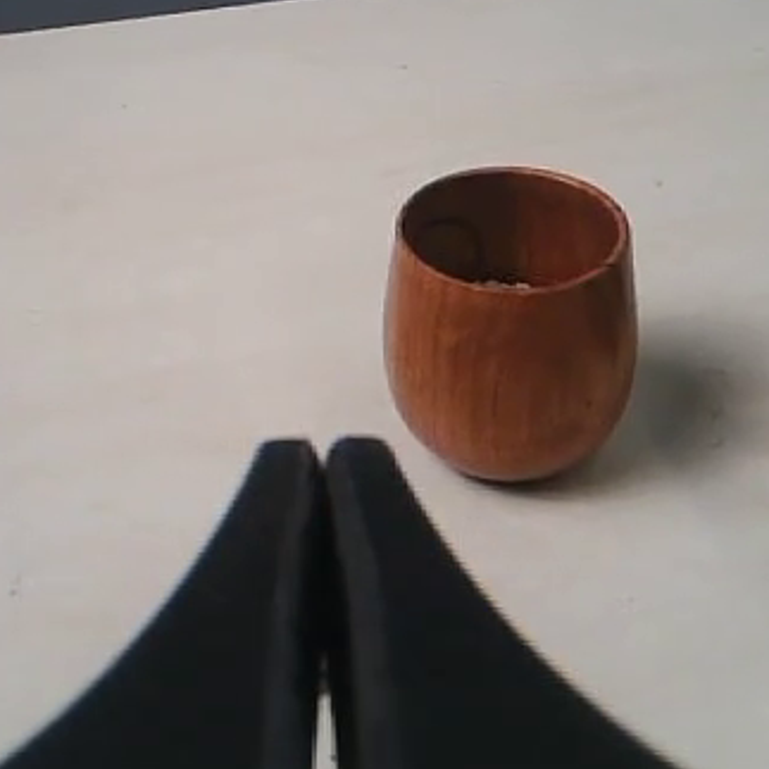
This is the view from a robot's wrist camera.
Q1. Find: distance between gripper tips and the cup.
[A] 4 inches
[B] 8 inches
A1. [B] 8 inches

